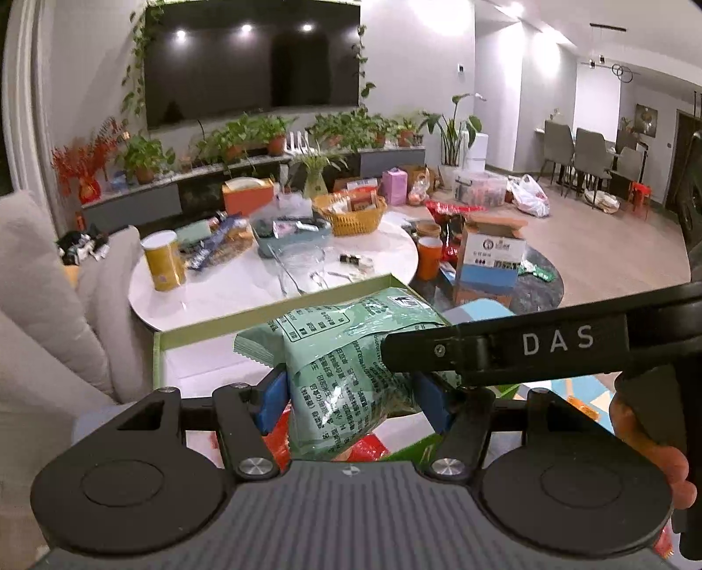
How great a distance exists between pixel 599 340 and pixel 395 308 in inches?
3.78

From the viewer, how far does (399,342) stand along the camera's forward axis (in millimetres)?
120

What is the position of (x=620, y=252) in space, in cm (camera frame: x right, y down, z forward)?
(222.0, -33.5, 201.1)

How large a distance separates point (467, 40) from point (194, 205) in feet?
10.06

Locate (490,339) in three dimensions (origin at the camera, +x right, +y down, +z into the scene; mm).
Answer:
(43, 14, 94)

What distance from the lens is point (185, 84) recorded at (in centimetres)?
164.0

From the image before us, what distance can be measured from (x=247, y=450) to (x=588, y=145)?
13.414 ft

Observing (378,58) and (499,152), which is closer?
(378,58)

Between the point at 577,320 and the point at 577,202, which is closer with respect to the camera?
the point at 577,320

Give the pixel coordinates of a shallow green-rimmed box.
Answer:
(272,309)

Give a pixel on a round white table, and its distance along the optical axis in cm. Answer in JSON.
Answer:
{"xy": [385, 259], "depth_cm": 78.6}

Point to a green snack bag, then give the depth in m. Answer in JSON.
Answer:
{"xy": [351, 363], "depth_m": 0.130}

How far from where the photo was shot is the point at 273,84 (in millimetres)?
1939

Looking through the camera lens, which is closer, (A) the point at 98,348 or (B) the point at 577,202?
(A) the point at 98,348

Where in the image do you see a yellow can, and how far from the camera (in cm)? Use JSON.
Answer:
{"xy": [162, 260], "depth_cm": 63.1}

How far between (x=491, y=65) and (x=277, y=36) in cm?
274.6

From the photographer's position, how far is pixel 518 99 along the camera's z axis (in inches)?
124.66

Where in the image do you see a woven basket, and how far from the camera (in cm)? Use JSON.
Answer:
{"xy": [353, 215], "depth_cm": 85.3}

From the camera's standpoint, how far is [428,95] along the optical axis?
2.59 metres

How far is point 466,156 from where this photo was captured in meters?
2.81

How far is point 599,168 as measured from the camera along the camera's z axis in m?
2.70

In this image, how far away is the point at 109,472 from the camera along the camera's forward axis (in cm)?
4.6
